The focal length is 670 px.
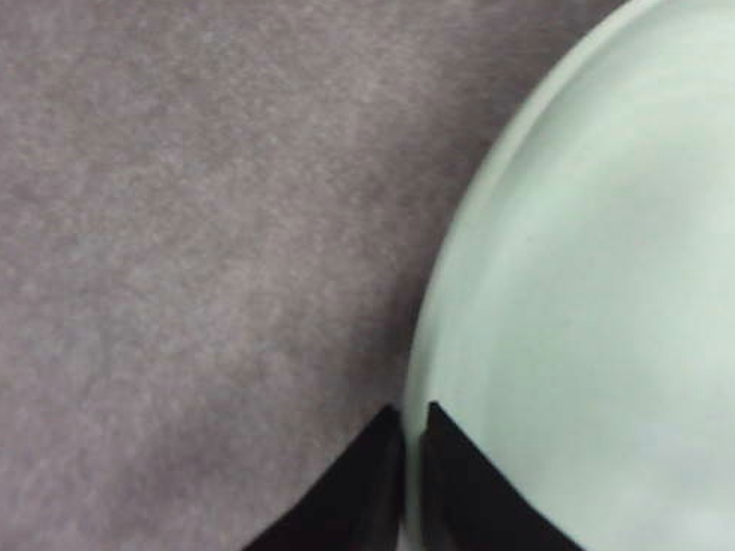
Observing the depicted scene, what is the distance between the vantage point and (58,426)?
0.520 ft

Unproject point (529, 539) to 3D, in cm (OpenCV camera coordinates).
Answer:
(1.9, 3.1, 7.9)

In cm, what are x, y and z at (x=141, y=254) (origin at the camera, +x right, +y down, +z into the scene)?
(-5.2, -0.5, 16.0)

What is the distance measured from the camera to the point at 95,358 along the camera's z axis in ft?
0.522

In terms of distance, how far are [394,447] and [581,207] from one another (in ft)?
0.254

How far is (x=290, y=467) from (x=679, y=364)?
0.330 feet

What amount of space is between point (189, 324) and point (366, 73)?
74 mm

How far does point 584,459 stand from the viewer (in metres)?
0.160

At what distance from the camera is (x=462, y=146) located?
0.554 ft

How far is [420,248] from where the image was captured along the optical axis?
0.168m

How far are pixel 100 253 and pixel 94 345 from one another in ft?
0.069

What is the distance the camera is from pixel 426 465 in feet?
0.337

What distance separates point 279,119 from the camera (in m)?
0.163

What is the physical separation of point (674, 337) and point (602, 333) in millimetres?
22

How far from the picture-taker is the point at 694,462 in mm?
170

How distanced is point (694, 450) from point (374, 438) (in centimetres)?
10.4

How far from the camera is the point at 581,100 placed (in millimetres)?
143

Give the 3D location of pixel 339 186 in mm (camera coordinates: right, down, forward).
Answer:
(-7, -22, 165)
